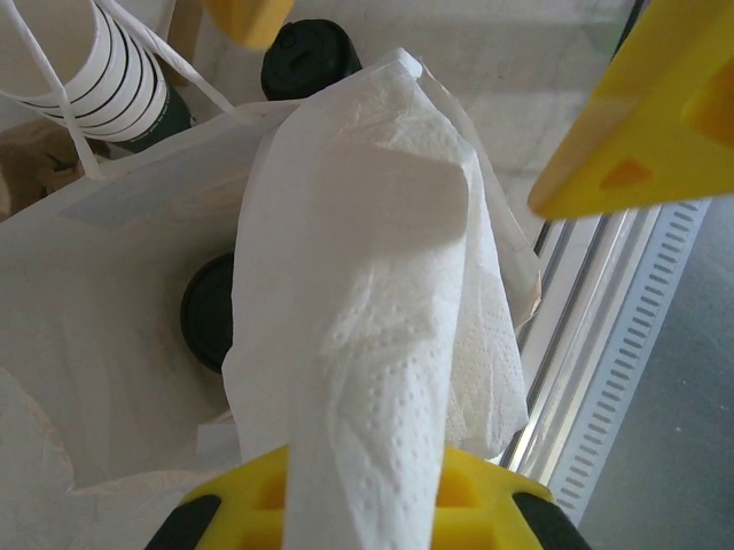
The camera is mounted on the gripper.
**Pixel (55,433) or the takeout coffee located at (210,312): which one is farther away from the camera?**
takeout coffee located at (210,312)

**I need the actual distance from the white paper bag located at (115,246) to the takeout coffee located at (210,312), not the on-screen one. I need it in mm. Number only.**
75

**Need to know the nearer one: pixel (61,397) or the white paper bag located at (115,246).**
pixel (61,397)

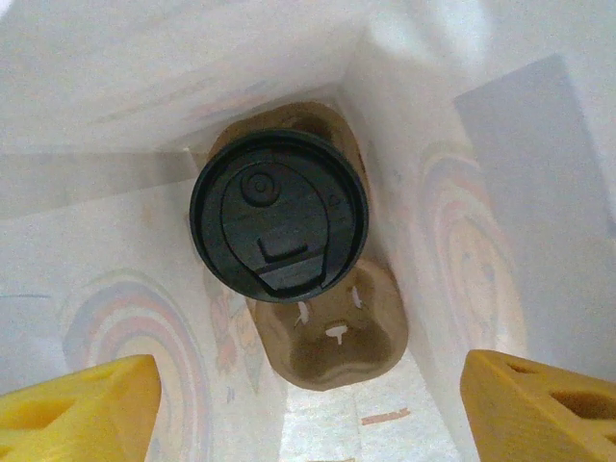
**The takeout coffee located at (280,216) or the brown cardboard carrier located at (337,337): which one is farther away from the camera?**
brown cardboard carrier

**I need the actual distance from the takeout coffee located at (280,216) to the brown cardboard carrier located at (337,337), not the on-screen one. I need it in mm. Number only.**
184

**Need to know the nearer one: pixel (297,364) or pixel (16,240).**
pixel (16,240)

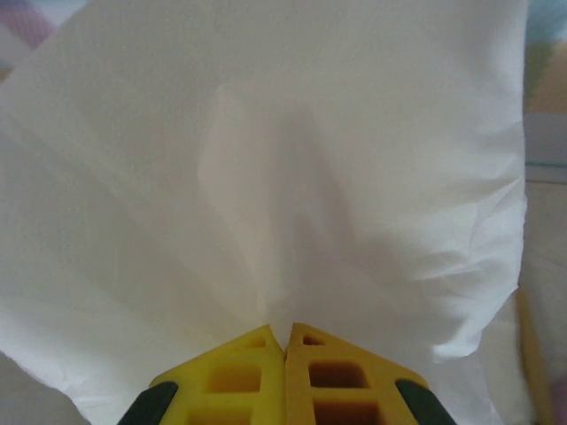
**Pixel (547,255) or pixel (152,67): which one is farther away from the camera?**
pixel (547,255)

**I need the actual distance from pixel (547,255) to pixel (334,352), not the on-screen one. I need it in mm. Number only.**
406

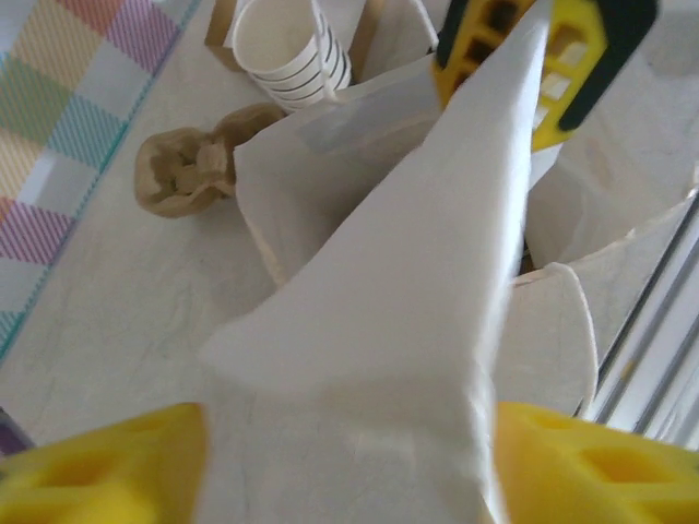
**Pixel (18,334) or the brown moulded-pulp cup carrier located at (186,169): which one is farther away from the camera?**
pixel (18,334)

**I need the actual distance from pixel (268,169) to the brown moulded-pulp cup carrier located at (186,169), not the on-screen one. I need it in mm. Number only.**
336

